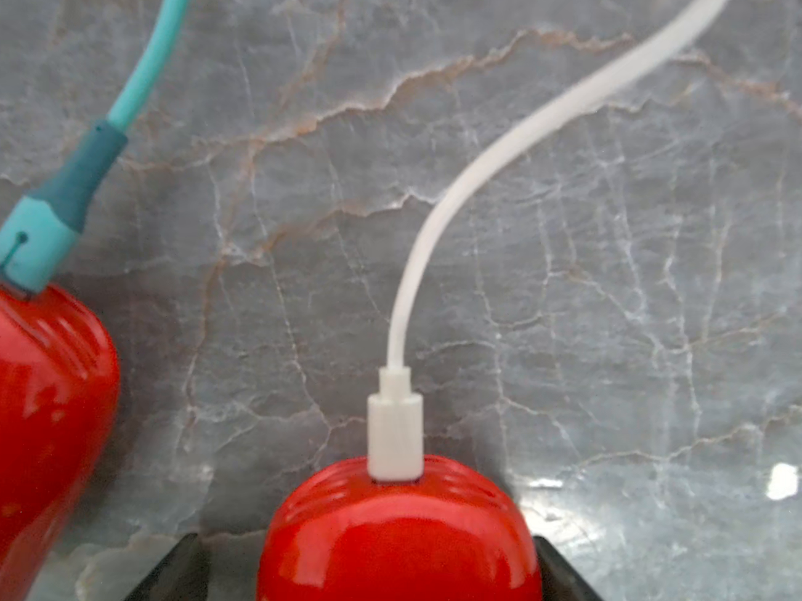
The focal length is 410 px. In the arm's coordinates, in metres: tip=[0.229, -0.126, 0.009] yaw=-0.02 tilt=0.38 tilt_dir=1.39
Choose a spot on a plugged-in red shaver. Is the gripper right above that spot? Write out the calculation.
Plugged-in red shaver: pixel (398, 588)
Where the gripper would land: (366, 560)
Gap right in the picture ≈ 0.003 m
Gap up in the picture ≈ 0.014 m, ignoring height (the point only appears below the landing spot because of the viewpoint)
Picture right, in the arm's axes = (cos(yaw), sin(yaw)) = (cos(-0.02), sin(-0.02)) = (1.000, -0.020)
Picture up, in the arm's axes = (-sin(yaw), cos(yaw)) = (0.020, 1.000)
Move = gap right * picture right + gap up * picture up = 0.003 * (1.000, -0.020) + 0.014 * (0.020, 1.000) = (0.003, 0.014) m
New position = tip + move = (0.229, -0.126) + (0.003, 0.014) = (0.232, -0.112) m
Length of the move = sqrt(0.003^2 + 0.014^2) = 0.014 m
Lined up (within 0.02 m)? 0.014 < 0.02, so yes
